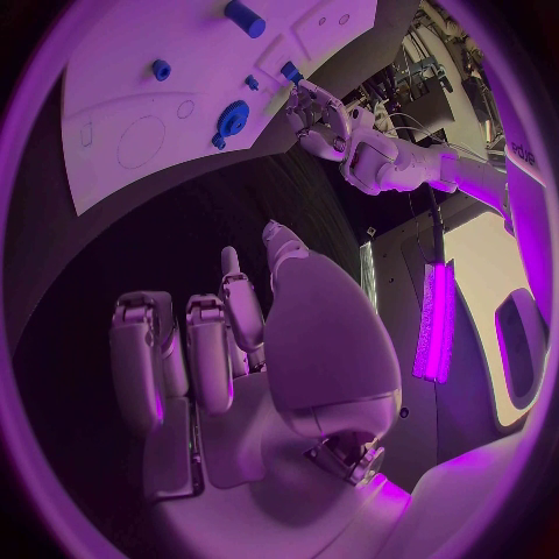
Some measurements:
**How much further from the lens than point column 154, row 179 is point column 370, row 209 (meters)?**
About 2.12 metres.

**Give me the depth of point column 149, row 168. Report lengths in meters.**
About 0.17 metres.

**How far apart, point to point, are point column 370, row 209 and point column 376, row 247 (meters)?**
About 0.55 metres.

